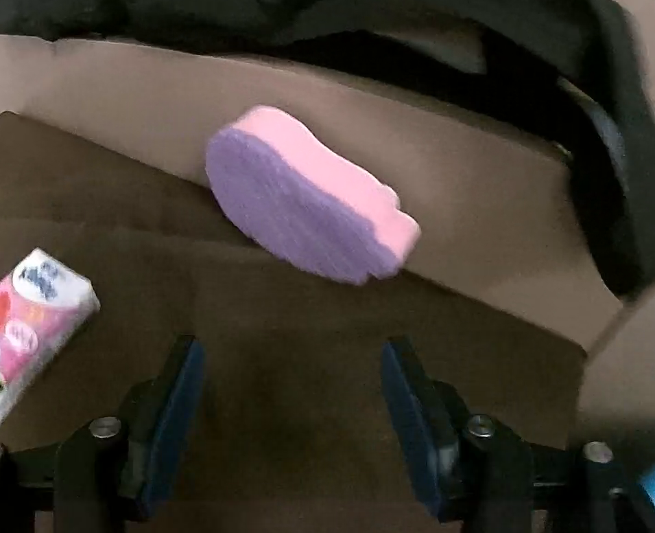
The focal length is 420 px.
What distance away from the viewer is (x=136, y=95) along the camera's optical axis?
10.00 inches

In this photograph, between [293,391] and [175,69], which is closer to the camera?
[293,391]

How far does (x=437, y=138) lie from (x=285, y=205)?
0.078m

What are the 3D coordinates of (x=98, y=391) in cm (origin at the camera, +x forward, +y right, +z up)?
(17.3, -10.6, -6.1)

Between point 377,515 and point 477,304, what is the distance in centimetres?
12.0

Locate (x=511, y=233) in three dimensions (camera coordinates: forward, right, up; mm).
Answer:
(184, 86, 14)

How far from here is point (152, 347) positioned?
0.192 meters

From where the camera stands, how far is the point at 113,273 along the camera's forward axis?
0.724ft

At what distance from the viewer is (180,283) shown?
0.719 feet

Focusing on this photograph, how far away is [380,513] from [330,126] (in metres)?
0.175

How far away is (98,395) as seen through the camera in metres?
0.172

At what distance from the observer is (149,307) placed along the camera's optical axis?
208 mm

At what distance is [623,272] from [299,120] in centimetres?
16.4

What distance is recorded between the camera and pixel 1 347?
15.5cm

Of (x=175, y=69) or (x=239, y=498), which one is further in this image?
(x=175, y=69)

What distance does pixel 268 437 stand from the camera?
0.552 feet

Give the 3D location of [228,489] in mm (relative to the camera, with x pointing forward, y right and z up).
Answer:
(151, -38, -91)

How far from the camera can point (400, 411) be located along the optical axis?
10.0 centimetres

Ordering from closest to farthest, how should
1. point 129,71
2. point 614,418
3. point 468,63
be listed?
point 468,63, point 614,418, point 129,71

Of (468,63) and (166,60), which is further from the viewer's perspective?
(166,60)

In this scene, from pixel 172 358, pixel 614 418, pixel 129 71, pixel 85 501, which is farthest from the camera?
pixel 129 71

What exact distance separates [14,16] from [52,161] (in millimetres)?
138

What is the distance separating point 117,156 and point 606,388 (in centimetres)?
38.1
